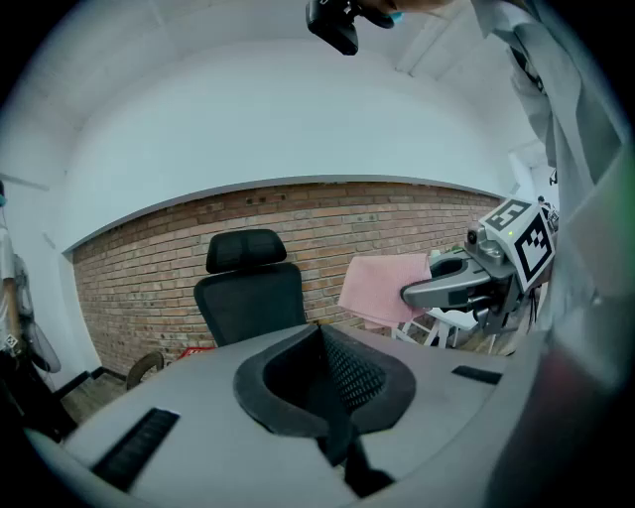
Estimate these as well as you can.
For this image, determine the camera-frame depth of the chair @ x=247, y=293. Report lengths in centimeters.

67.8 centimeters.

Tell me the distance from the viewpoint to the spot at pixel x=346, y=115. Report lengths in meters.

0.712 meters.

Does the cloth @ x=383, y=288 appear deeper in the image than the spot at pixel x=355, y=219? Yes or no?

No.

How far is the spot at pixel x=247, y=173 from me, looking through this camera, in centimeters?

65.7 centimeters.

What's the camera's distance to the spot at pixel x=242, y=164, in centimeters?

65.0 centimeters.

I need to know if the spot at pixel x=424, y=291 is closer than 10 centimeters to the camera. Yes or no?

No.

